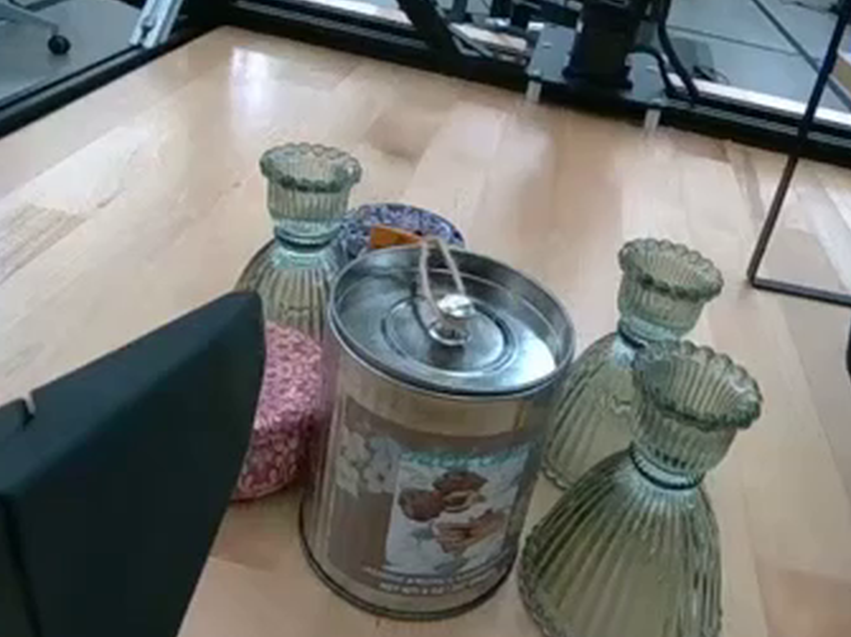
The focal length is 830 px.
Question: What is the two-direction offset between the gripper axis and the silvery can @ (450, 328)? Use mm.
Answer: 21mm to the left, 60mm down.

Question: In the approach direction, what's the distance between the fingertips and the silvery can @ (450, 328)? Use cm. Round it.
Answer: 11cm.

